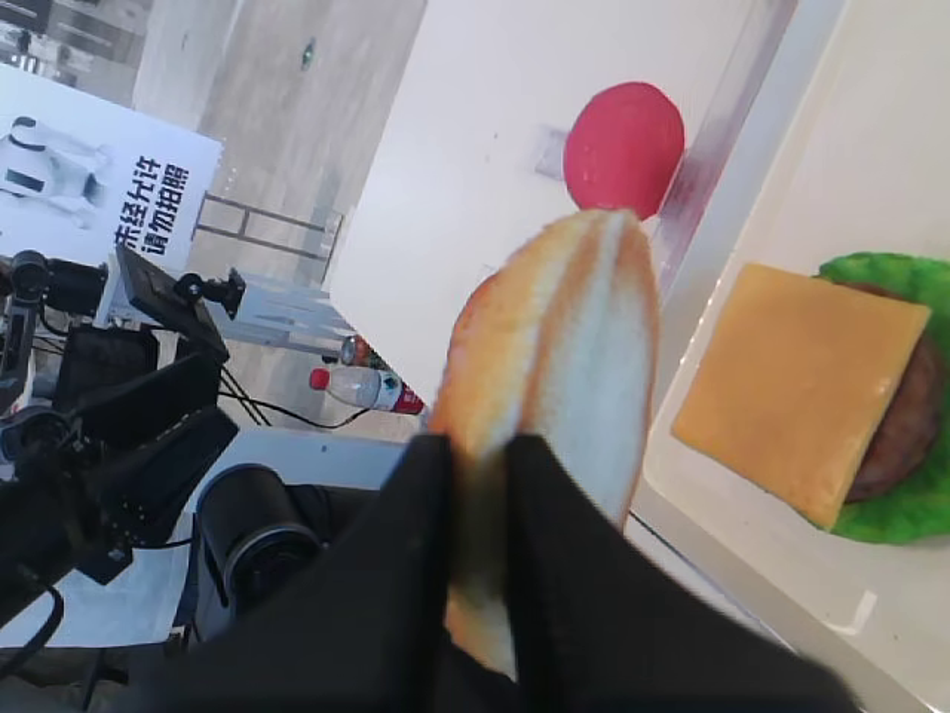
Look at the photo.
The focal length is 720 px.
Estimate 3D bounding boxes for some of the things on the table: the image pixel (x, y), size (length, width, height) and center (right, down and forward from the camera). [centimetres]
red round object: [625, 147]; [7.0, 2.1, 7.7]; [9.2, -11.1, 40.1] cm

